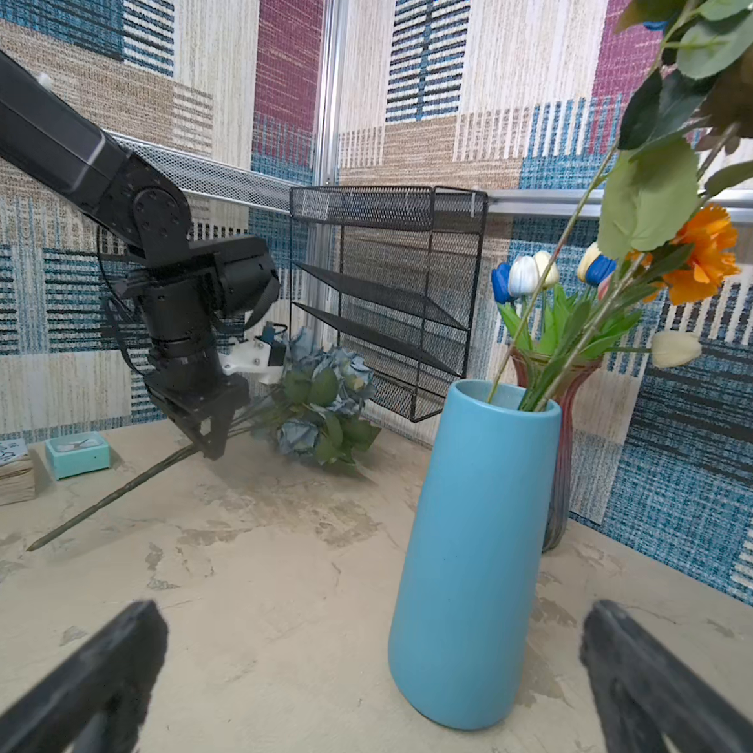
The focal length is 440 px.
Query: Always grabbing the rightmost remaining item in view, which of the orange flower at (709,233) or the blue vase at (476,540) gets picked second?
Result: the blue vase
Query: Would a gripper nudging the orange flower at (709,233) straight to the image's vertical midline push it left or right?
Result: left
